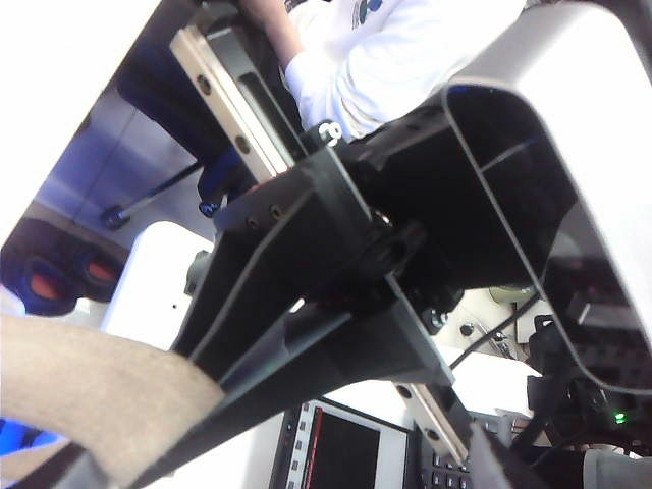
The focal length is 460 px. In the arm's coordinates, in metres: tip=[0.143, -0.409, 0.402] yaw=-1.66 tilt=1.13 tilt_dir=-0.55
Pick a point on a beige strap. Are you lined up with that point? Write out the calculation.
Beige strap: at (120, 396)
Going straight down, the gripper lands at: (220, 433)
Gap right in the picture ≈ -0.026 m
Gap up in the picture ≈ 0.006 m
Picture right, in the arm's axes = (cos(yaw), sin(yaw)) = (cos(-1.66), sin(-1.66)) = (-0.089, -0.996)
Picture up, in the arm's axes = (-sin(yaw), cos(yaw)) = (0.996, -0.089)
Move = gap right × picture right + gap up × picture up = -0.026 × (-0.089, -0.996) + 0.006 × (0.996, -0.089) = (0.008, 0.025) m
Goal = tip + move = (0.143, -0.409) + (0.008, 0.025) = (0.151, -0.384) m
Distance to move = √(0.008² + 0.025²) = 0.026 m
Lined up (within 0.02 m)? 0.026 ≥ 0.02, so no
